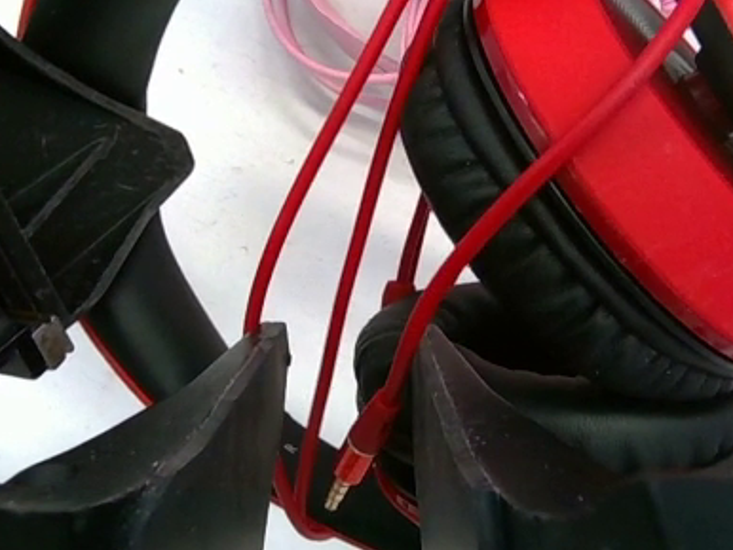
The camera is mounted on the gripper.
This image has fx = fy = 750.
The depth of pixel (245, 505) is 11cm.
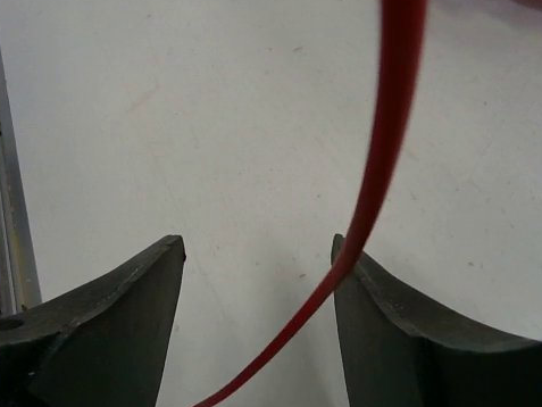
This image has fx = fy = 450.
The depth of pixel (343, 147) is 23cm.
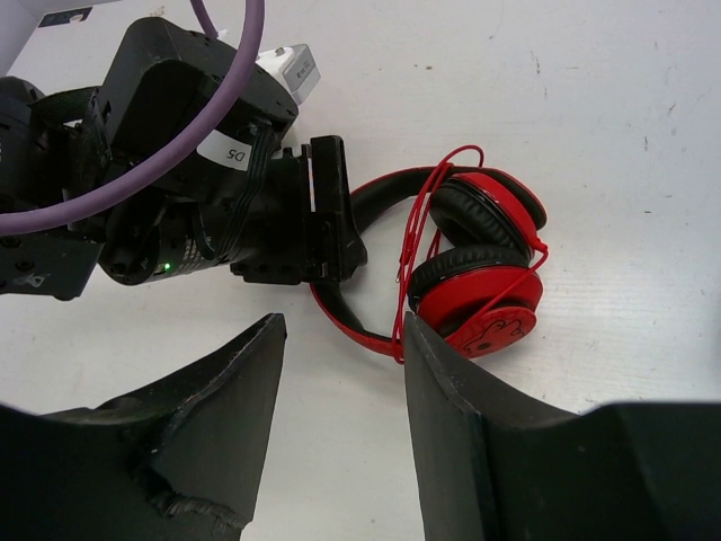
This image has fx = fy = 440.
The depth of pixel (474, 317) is 27cm.
